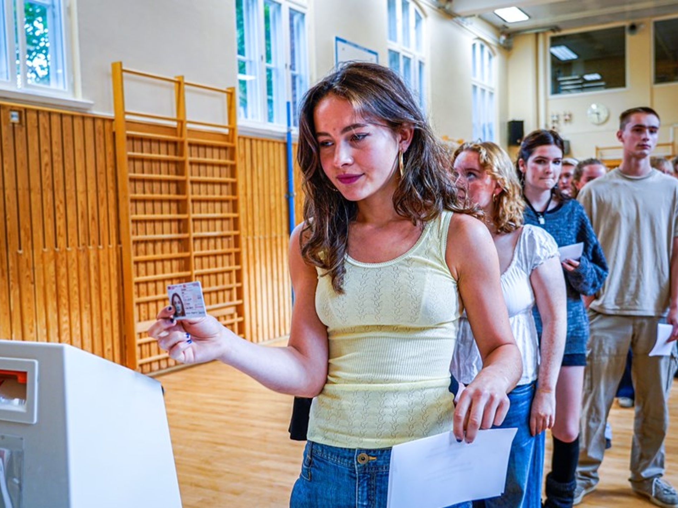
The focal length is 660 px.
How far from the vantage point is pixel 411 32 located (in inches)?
400

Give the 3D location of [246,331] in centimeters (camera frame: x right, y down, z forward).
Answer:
(-95, 80, 686)

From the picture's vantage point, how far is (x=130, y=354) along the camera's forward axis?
5611 mm

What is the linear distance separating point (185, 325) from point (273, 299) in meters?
6.42

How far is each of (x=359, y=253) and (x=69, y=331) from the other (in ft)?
14.8

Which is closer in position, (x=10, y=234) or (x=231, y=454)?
(x=231, y=454)

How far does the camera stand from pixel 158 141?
19.5 ft

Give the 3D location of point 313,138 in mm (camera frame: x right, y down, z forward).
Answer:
(-44, -201, 1155)

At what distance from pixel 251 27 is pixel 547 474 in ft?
19.3

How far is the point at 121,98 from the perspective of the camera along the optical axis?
5388mm

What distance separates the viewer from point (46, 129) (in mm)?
4983

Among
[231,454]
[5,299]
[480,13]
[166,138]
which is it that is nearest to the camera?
[231,454]

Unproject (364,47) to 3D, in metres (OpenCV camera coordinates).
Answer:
(0.34, -2.71, 8.70)

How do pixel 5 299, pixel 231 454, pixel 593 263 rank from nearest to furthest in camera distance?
pixel 593 263
pixel 231 454
pixel 5 299

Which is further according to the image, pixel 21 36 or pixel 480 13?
pixel 480 13

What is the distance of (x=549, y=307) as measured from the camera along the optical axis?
1.97 m

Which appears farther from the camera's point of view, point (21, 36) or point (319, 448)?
point (21, 36)

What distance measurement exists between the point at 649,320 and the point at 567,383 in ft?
2.34

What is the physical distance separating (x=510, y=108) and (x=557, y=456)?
12.2 m

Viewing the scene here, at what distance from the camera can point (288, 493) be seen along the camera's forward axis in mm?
3085

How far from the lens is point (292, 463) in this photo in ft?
11.3

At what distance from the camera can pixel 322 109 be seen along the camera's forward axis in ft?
3.64

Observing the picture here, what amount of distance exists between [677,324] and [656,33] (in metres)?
11.6
